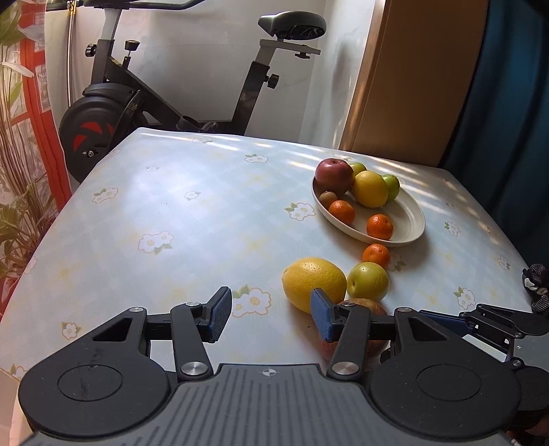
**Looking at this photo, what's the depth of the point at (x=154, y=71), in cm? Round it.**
I'd estimate 90 centimeters.

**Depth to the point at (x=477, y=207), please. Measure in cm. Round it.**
The depth is 50 centimeters.

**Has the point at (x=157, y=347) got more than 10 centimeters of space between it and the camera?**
yes

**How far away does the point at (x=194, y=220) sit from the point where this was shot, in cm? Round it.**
33 centimeters from the camera.

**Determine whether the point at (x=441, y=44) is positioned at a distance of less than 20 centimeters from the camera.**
no

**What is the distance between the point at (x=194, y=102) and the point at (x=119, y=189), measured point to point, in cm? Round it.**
I get 87 centimeters.

